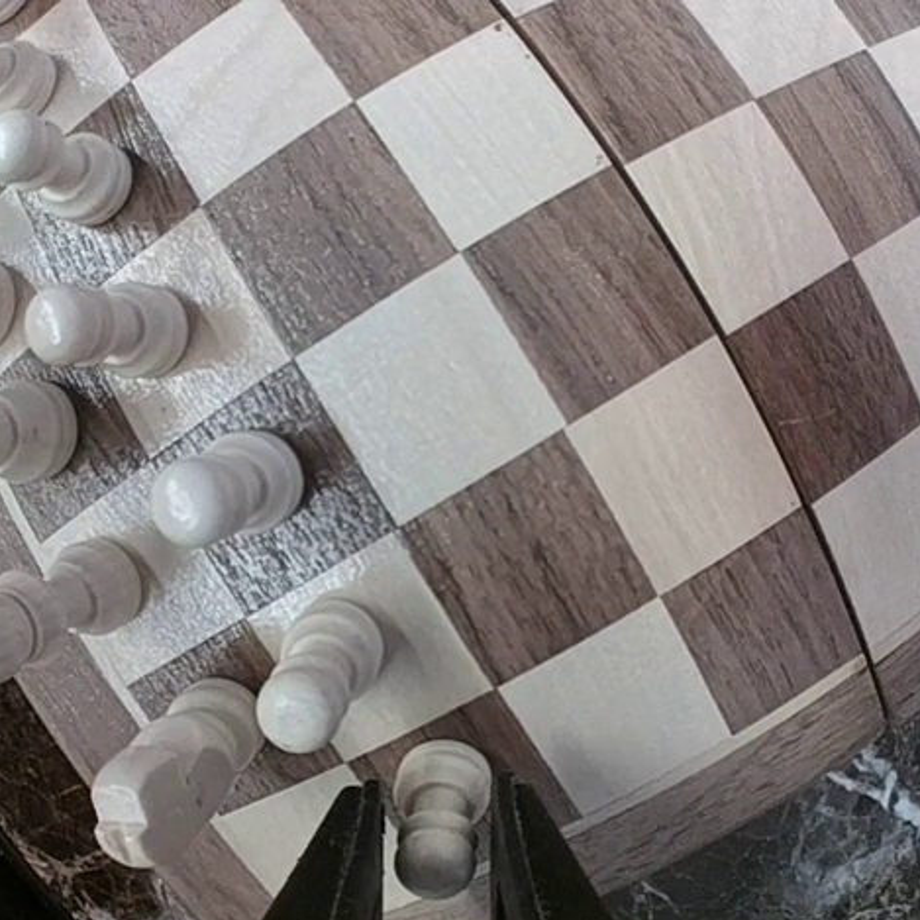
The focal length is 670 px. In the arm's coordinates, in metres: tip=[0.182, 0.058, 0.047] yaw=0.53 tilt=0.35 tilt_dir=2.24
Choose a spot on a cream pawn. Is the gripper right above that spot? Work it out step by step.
Cream pawn: pixel (440, 815)
Going straight down, the gripper lands at: (437, 813)
Error right in the picture ≈ 0.001 m
Error up in the picture ≈ 0.002 m
Picture right, in the arm's axes = (cos(yaw), sin(yaw)) = (cos(0.53), sin(0.53)) = (0.863, 0.506)
Picture up, in the arm's axes = (-sin(yaw), cos(yaw)) = (-0.506, 0.863)
Move = error right · picture right + error up · picture up = 0.001 · (0.863, 0.506) + 0.002 · (-0.506, 0.863) = (0.000, 0.002) m
Goal = tip + move = (0.182, 0.058) + (0.000, 0.002) = (0.182, 0.060) m
Length of the move = √(0.000² + 0.002²) = 0.002 m
Lined up (within 0.02 m)? 0.002 < 0.02, so yes
